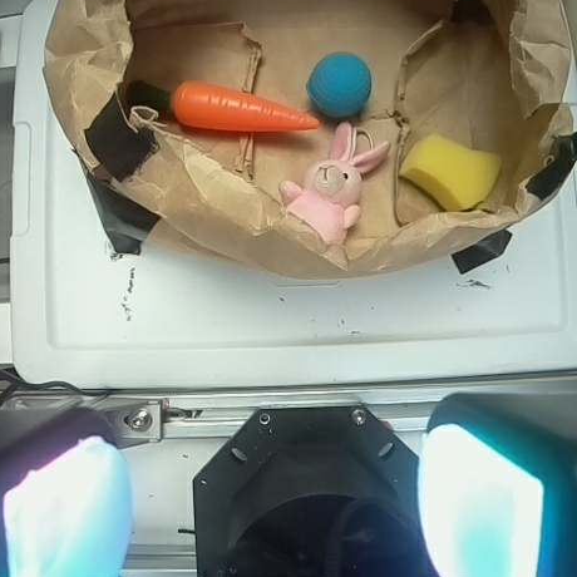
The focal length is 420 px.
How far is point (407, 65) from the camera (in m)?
0.277
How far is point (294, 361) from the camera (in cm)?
27.6
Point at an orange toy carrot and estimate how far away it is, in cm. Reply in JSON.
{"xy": [197, 104], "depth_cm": 26.1}
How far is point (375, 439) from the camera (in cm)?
24.2
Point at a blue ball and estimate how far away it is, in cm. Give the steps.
Pixel: (340, 83)
Edges: (317, 107), (363, 61)
Apparent size = sqrt((363 - 317)**2 + (107 - 61)**2) = 65 px
Real size ~ 4.0 cm
Depth = focal length * real size / apparent size = 420 * 4.0 / 65 = 25.8 cm
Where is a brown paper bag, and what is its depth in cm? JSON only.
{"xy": [479, 80], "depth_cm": 27.1}
